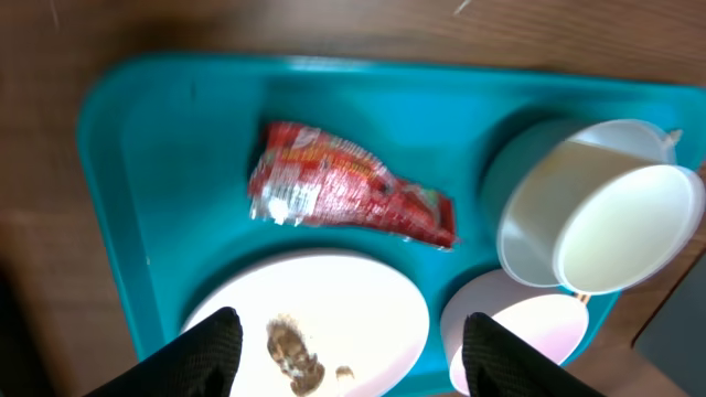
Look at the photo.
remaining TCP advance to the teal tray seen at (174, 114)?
11.8 centimetres
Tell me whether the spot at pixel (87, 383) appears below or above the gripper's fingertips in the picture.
Below
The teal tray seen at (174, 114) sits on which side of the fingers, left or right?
Left
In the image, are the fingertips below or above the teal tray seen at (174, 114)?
Below
